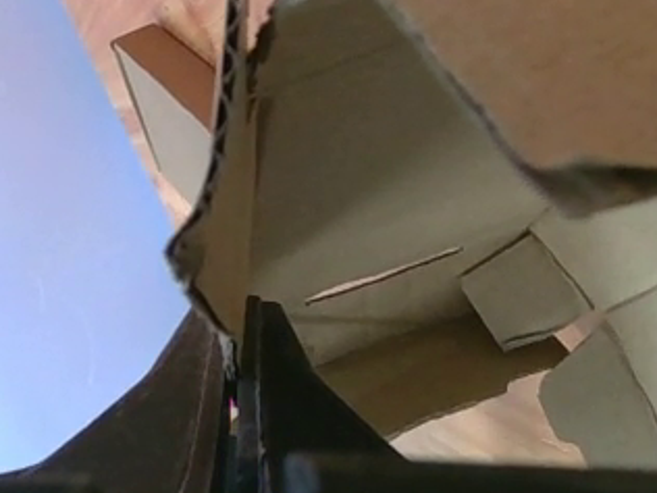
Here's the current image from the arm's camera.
Which one is closer up, the spot at (545, 302) or the spot at (44, 437)?

the spot at (545, 302)

In this picture, how far from the camera is the spot at (319, 313)?

19.1 centimeters

What distance is the spot at (635, 356) from the camera at?

20.3 centimeters

How distant is the spot at (448, 53) from the spot at (319, 313)?

12.5 centimeters

For the spot at (633, 283) and the spot at (448, 53), which is farther from the camera?

the spot at (633, 283)

Find out if the spot at (310, 256) is farther than 22 centimeters from the camera
Write 1 for yes and 0 for no.

0

Give me the direct distance from the spot at (310, 256) to the spot at (633, 283).

7.3 centimeters

